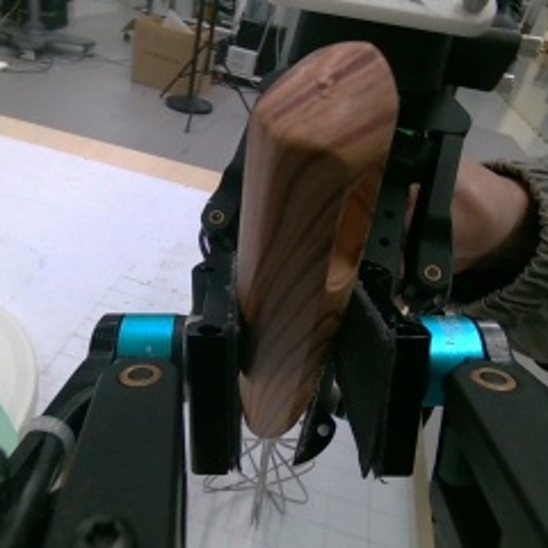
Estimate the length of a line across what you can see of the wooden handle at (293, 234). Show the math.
Real span ≈ 2.0 cm
Endpoints: (239, 221), (361, 251)
Span in the image = sqrt((361 - 239)^2 + (251 - 221)^2) = 126 px
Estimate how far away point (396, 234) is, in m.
0.15
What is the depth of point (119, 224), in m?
0.48
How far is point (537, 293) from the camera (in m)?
0.24
